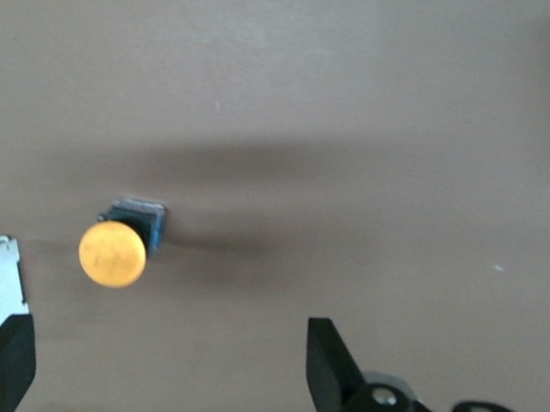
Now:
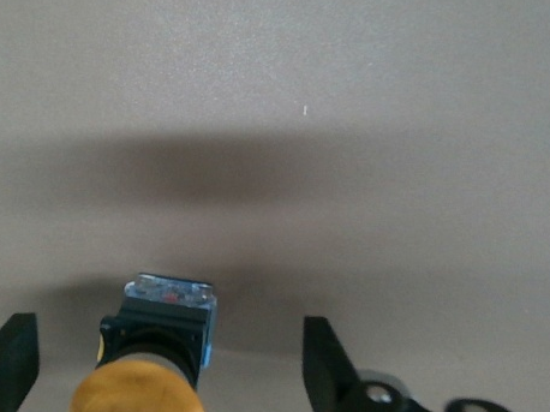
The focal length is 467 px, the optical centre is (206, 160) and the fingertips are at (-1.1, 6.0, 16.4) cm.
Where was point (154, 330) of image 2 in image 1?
[126, 218]
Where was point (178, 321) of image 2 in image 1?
[139, 217]
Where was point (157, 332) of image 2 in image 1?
[128, 219]
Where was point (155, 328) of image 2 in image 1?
[127, 219]
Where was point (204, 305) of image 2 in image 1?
[156, 212]
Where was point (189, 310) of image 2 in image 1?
[146, 214]
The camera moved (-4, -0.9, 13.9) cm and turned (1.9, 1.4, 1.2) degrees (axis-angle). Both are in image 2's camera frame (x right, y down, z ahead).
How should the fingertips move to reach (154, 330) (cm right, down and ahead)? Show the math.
Match in image 1: (126, 218)
Lens distortion: small
Without the rotation = (126, 218) rotated by (-1.9, -1.4, -1.2) degrees = (115, 236)
Shift in y = 236 - 330 = -94 px
Pixels from centre = 236 - 160 = 76 px
Depth = (focal length * move down - pixels from centre * move ahead) / shift = (467 * (-0.9) - 76 * 13.9) / (-94) = (-420.3 - 1056.4) / (-94) = -1476.7 / (-94) = 15.7 cm
Right of the camera = (x - centre x) * depth / focal length = (154 - 206) * 15.7 / 467 = -1.7 cm
Down from the camera = (y - centre y) * depth / focal length = (330 - 160) * 15.7 / 467 = 5.7 cm
From the fingertips = (right, down, depth) - fingertips = (-1.7, 5.7, 15.7) - (-1.1, 6.0, 16.4) = (-0.6, -0.3, -0.7) cm
If I closed now, would that point be between the fingertips? yes
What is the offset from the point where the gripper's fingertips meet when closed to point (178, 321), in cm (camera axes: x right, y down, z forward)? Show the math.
Match in image 1: (139, 217)
Lens distortion: small
Without the rotation = (139, 217) rotated by (-1.9, -1.4, -1.2) degrees = (128, 235)
Shift in y = 235 - 321 = -86 px
Pixels from centre = 235 - 160 = 75 px
Depth = (focal length * move down - pixels from centre * move ahead) / shift = (467 * (-0.9) - 75 * 13.9) / (-86) = (-420.3 - 1042.5) / (-86) = -1462.8 / (-86) = 17.0 cm
Right of the camera = (x - centre x) * depth / focal length = (178 - 206) * 17.0 / 467 = -1.0 cm
Down from the camera = (y - centre y) * depth / focal length = (321 - 160) * 17.0 / 467 = 5.9 cm
From the fingertips = (right, down, depth) - fingertips = (-1.0, 5.9, 17.0) - (-1.1, 6.0, 16.4) = (0.1, -0.1, 0.6) cm
If I closed now, would that point be between the fingertips? maybe
